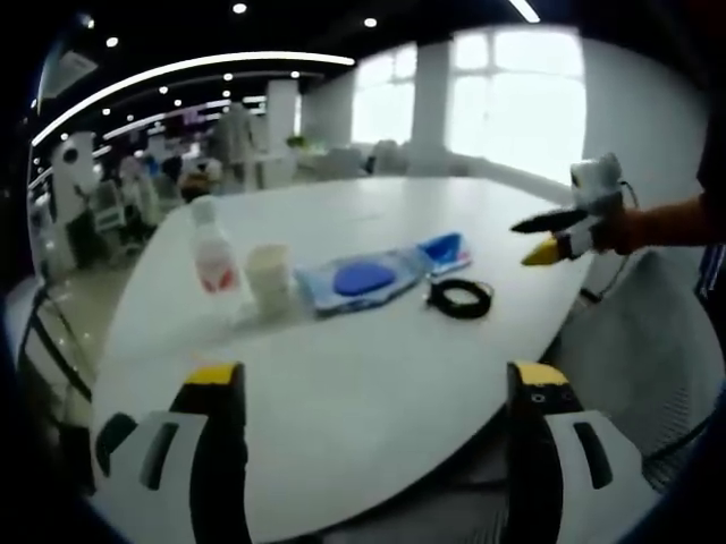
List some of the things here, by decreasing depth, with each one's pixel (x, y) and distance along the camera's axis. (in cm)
- green potted plant: [294, 142], 319.6 cm
- blue wet wipes pack: [352, 283], 38.4 cm
- black cable coil: [437, 297], 37.0 cm
- beige paper cup: [267, 273], 28.4 cm
- clear plastic bottle: [218, 271], 25.0 cm

